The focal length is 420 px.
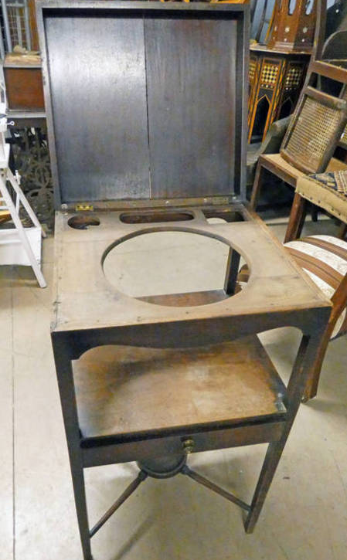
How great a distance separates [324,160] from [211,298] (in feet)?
4.04

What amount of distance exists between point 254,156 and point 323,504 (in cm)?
222

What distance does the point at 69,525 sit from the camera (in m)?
1.13

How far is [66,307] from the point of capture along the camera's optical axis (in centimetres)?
67

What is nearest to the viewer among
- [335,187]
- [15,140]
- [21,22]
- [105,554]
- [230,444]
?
[230,444]

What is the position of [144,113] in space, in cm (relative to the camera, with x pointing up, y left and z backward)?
(41, 7, -103)

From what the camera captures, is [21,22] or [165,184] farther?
[21,22]

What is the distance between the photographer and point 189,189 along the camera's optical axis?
3.59 ft

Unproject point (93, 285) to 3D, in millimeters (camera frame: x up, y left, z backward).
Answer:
(-10, 140, -733)

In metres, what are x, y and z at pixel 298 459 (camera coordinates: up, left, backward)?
(-0.57, -0.40, -1.33)

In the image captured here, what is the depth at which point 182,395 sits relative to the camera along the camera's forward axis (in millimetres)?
892

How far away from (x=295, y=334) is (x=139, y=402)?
3.81 feet

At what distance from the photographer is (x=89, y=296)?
70 cm

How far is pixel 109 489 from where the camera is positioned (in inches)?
47.9

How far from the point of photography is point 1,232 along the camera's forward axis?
6.90ft

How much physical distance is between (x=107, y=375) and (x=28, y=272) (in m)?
1.41

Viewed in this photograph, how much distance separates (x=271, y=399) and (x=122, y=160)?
662 millimetres

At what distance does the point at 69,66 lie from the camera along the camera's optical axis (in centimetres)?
97

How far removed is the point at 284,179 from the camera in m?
2.23

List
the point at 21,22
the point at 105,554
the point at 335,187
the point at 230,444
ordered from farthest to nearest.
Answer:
1. the point at 21,22
2. the point at 335,187
3. the point at 105,554
4. the point at 230,444

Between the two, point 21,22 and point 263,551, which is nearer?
point 263,551

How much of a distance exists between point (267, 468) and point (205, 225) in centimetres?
58
